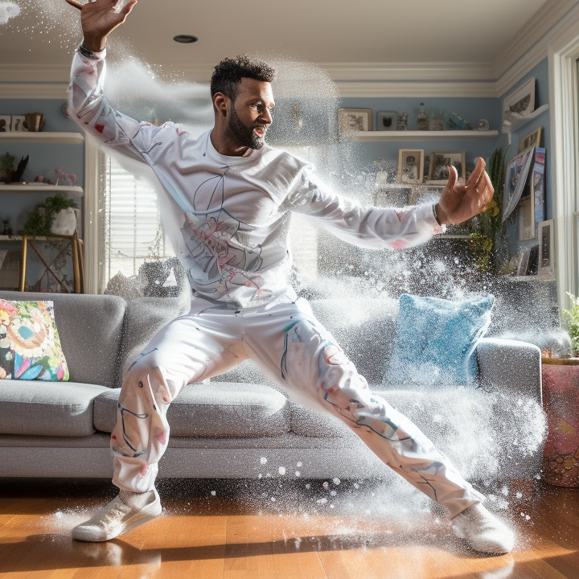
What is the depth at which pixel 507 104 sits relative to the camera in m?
6.12

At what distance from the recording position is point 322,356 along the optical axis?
197cm

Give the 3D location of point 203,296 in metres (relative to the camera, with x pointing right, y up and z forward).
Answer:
(-0.24, -0.02, 2.13)

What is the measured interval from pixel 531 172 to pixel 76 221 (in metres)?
3.58

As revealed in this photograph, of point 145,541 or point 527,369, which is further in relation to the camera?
point 527,369

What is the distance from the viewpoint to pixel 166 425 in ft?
6.45

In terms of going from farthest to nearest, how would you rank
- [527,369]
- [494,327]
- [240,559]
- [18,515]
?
[494,327], [527,369], [18,515], [240,559]

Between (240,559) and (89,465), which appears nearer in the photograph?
(240,559)

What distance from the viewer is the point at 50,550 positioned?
2.00 metres

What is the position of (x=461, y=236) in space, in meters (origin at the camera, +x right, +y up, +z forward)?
(1.34, 0.41, 6.00)

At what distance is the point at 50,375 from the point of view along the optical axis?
121 inches

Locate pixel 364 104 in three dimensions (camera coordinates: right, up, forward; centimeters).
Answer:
(63, 155, 640)

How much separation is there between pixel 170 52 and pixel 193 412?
159 inches

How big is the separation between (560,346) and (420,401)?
106 cm

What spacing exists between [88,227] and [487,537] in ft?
16.3

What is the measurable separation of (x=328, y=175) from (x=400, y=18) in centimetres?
166

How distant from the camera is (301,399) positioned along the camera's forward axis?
2.07 meters

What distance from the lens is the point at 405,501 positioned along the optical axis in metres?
2.64

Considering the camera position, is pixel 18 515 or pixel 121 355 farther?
pixel 121 355

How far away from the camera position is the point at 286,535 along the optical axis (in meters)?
2.21

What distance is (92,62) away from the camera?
2.01 meters

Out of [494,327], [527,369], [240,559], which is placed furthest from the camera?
[494,327]

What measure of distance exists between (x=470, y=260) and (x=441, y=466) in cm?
421
